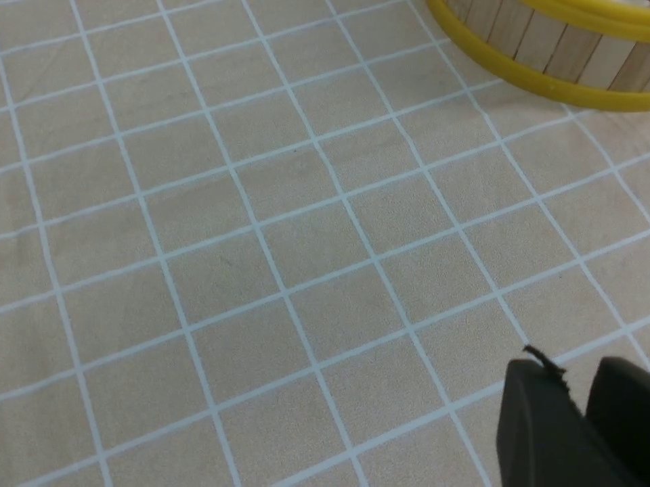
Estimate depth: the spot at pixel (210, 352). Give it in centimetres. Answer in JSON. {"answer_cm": 27.6}
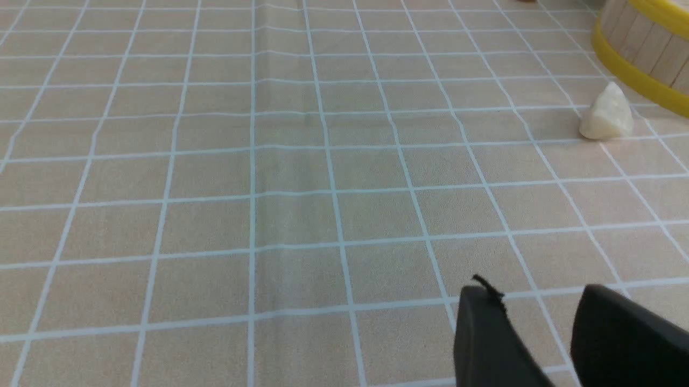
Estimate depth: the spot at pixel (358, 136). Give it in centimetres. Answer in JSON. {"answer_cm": 32.7}
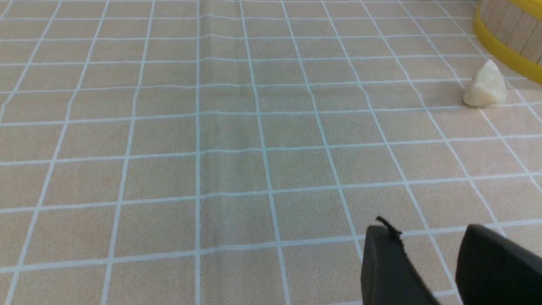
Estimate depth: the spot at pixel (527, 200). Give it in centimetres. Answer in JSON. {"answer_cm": 27.2}
